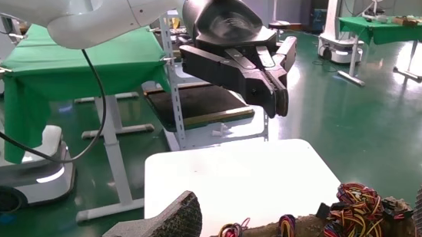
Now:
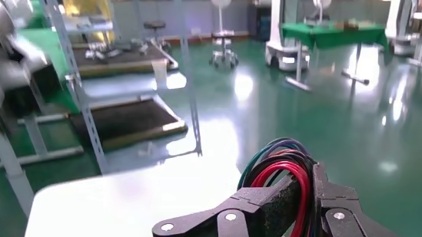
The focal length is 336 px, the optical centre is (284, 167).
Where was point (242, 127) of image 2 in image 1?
[296, 116]
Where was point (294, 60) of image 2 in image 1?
[347, 53]
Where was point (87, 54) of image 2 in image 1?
[171, 38]
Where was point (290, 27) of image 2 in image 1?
[348, 20]
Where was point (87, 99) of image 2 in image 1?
[177, 79]
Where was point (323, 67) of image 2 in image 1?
[371, 61]
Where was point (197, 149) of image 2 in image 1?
[263, 134]
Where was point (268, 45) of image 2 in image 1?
[322, 37]
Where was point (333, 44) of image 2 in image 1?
[390, 39]
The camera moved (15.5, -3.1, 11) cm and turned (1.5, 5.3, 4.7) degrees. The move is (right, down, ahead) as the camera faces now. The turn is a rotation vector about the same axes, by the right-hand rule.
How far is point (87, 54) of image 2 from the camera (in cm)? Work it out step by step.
Same point in image 1: (171, 38)
Lens distortion: small
With the camera's turn undone = (171, 38) rotated by (-1.5, -5.3, -4.7) degrees = (126, 55)
Disparity in x = 126 − 87 = 39 px
Pixels from centre = 126 − 284 = -158 px
Depth = (focal length × move right − pixels from centre × move ahead) / disparity = (336 × 15.5 − (-158) × 11) / 39 = (5208 − (-1738)) / 39 = 6946 / 39 = 178.1 cm
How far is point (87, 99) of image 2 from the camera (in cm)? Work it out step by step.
Same point in image 1: (177, 79)
Lens distortion: small
With the camera's turn undone = (177, 79) rotated by (-1.5, -5.3, -4.7) degrees = (136, 96)
Disparity in x = 136 − 87 = 49 px
Pixels from centre = 136 − 284 = -148 px
Depth = (focal length × move right − pixels from centre × move ahead) / disparity = (336 × 15.5 − (-148) × 11) / 49 = (5208 − (-1628)) / 49 = 6836 / 49 = 139.5 cm
